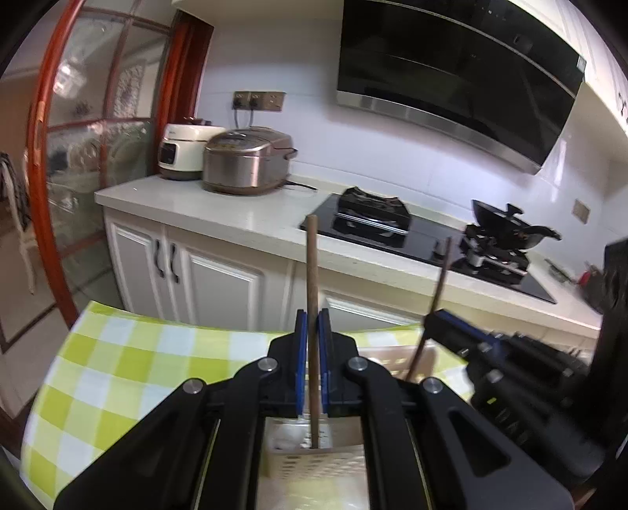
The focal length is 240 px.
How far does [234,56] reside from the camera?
0.814m

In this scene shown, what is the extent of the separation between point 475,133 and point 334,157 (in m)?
0.590

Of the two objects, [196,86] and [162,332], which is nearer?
[162,332]

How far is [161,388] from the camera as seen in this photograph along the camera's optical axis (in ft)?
0.760

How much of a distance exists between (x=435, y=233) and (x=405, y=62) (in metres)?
0.593

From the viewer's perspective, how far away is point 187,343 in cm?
30.9

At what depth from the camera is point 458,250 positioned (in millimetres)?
609

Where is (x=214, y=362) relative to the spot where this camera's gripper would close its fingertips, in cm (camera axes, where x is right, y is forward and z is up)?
(-13.7, 16.5, -11.0)

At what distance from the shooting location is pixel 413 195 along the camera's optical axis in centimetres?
92.8

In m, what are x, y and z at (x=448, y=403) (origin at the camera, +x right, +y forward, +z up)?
(0.042, 0.056, -0.045)

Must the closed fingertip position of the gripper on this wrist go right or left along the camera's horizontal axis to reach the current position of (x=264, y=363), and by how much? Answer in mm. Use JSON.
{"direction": "left", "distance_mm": 17}

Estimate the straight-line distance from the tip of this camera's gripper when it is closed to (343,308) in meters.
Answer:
0.422

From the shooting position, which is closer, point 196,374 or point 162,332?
point 196,374

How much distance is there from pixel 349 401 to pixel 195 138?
3.094 feet

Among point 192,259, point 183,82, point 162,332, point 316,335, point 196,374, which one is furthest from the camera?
point 183,82

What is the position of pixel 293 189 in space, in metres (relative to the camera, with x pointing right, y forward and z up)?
(-0.075, 0.883, 0.258)

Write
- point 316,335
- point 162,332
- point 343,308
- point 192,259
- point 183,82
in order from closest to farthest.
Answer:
point 316,335 → point 162,332 → point 343,308 → point 192,259 → point 183,82

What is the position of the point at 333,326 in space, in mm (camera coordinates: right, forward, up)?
(50, 566, -164)

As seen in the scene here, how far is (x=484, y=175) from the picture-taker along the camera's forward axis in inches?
31.62

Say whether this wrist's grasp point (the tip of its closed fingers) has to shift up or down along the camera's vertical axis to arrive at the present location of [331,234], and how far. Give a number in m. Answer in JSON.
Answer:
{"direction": "up", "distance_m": 0.089}

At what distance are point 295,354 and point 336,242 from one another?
428 millimetres

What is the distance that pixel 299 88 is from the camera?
842 millimetres

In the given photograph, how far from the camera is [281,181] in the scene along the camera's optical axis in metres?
0.824

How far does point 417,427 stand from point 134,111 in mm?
1320

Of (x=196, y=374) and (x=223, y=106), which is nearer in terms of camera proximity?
(x=196, y=374)

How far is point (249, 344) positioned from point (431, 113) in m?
0.902

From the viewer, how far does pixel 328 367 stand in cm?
7.9
